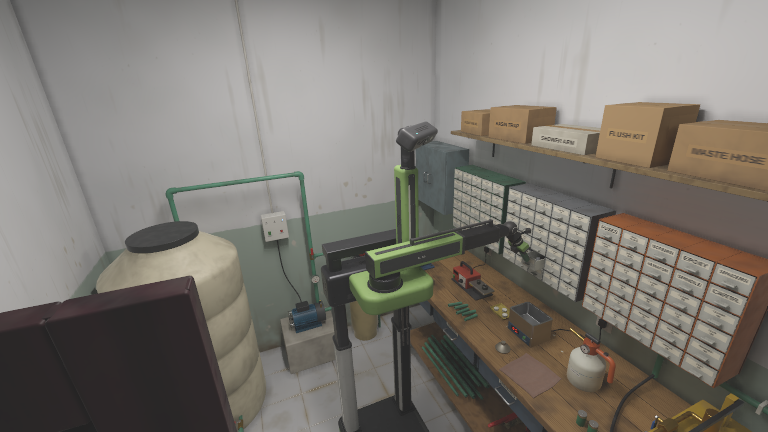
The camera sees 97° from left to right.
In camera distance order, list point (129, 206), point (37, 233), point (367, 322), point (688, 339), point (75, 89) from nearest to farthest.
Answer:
point (688, 339), point (37, 233), point (75, 89), point (129, 206), point (367, 322)

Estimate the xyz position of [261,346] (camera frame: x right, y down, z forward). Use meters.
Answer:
(-1.088, 1.159, 3.063)

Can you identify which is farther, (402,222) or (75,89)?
(75,89)

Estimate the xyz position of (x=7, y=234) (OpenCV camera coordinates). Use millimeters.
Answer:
(-1612, 79, 1477)

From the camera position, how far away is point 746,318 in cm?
115.3

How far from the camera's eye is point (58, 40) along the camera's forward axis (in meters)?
1.937

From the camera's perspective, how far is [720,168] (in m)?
1.069

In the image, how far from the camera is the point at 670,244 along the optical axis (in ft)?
4.268

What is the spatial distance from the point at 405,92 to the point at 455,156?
0.707 metres

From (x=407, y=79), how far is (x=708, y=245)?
2183 millimetres

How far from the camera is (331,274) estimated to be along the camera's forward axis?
1.623 metres

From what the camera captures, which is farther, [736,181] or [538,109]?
[538,109]

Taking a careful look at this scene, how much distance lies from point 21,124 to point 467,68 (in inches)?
101.83

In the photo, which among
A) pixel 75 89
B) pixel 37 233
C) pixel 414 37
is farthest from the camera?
pixel 414 37

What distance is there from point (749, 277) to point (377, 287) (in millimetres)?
1261

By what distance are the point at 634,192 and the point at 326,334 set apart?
7.589ft

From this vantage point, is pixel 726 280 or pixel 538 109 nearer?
pixel 726 280

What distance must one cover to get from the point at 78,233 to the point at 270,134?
1.301 metres

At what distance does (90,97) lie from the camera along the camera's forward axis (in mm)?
2069

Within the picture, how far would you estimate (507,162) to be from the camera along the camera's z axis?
2261 mm

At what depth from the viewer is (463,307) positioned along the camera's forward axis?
2.161 meters

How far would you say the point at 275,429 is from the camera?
2382mm

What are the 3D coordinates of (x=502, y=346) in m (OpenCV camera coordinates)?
(0.620, 0.683, 1.806)
